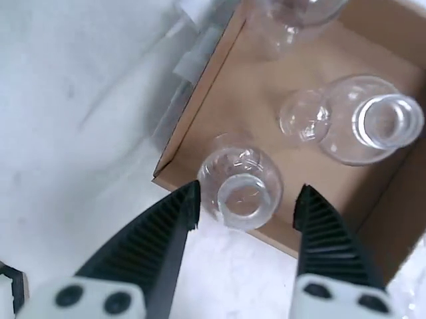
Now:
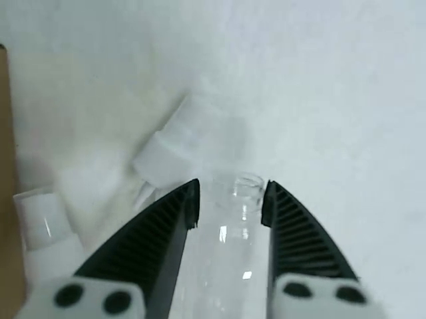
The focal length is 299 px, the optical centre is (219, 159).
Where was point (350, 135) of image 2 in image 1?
out of view
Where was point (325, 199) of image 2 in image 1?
out of view
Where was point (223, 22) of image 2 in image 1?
out of view
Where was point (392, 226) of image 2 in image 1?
out of view
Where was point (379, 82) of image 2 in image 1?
out of view
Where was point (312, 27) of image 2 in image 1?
out of view
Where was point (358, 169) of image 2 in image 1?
out of view
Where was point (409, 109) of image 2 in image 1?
out of view
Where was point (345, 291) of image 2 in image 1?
on the gripper
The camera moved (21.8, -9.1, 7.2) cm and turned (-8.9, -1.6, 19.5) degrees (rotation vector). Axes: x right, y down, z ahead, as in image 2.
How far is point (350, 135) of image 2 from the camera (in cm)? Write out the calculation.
Same point in image 1: out of view, so can't triangulate
Depth ≈ 14.8 cm
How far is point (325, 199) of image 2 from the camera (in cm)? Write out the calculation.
Same point in image 1: out of view, so can't triangulate
Depth ≈ 15.4 cm
